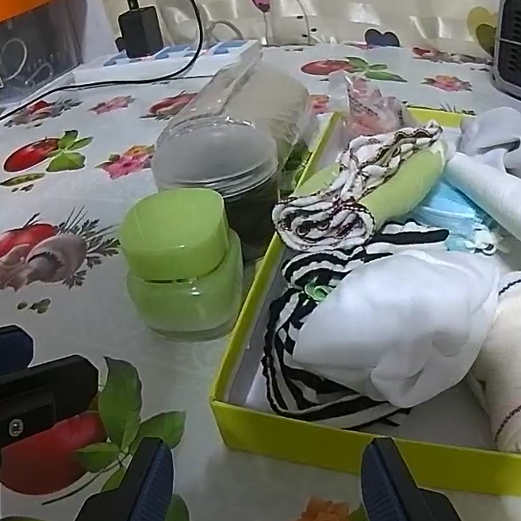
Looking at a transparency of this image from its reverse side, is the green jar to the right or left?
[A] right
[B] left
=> [A]
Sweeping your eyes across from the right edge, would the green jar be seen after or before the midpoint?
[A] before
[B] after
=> [B]
